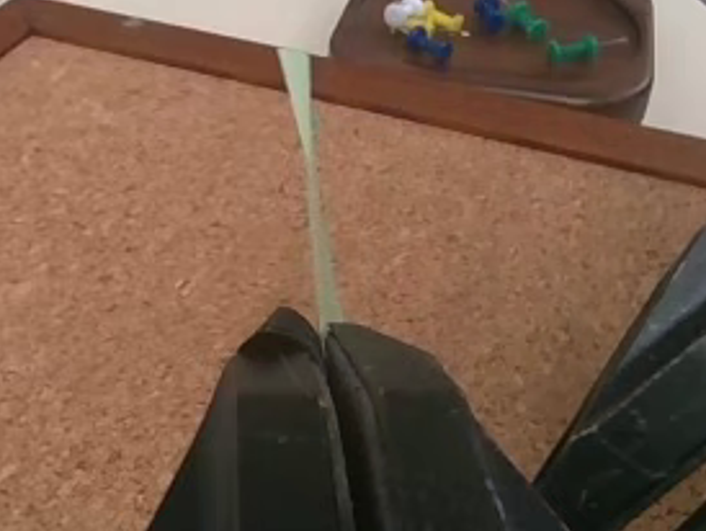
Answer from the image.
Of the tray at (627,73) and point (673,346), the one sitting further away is the tray at (627,73).
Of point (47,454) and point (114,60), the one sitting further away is point (114,60).
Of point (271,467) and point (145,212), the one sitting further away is point (145,212).
